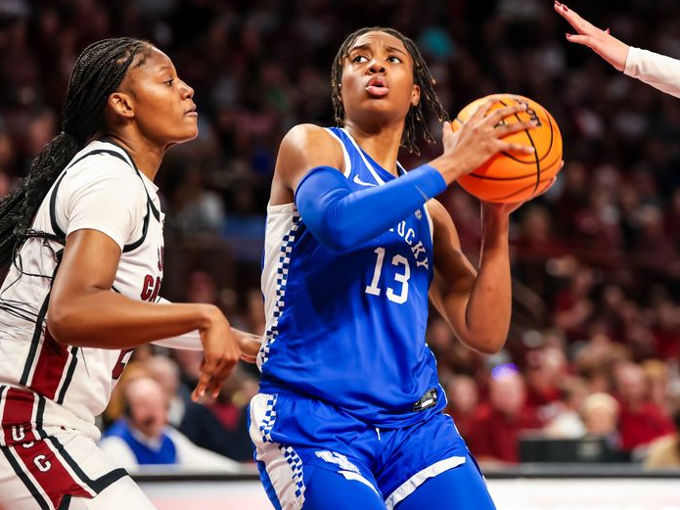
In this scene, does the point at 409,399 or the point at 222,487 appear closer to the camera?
the point at 409,399

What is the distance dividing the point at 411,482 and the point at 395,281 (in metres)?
0.68

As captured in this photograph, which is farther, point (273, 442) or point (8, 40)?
point (8, 40)

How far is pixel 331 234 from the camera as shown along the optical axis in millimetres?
6070

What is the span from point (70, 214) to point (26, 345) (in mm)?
402

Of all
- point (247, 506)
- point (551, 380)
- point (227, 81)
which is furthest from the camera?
point (227, 81)

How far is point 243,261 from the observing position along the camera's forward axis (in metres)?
20.6

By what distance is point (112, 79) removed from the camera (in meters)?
6.48

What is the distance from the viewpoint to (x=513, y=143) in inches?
260

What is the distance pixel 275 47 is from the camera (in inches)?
1052

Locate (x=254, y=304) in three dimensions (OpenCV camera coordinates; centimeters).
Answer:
(-72, 42, 1869)

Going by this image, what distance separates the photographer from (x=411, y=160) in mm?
23861

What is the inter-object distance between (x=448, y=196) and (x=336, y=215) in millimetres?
18691

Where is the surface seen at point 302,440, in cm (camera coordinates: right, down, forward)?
(-11, 53, 630)

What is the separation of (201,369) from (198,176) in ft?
50.2

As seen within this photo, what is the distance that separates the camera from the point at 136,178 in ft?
19.9

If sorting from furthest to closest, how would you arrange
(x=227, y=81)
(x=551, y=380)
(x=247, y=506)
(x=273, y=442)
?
(x=227, y=81) > (x=551, y=380) > (x=247, y=506) > (x=273, y=442)

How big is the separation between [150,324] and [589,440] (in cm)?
948

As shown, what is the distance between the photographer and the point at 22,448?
5.77 m

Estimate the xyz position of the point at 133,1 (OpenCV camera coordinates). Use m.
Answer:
(-2.37, -2.91, 25.40)

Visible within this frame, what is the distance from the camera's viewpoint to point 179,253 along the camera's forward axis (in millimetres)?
19591

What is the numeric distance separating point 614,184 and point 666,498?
17051 mm

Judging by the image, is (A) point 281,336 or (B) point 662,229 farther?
(B) point 662,229
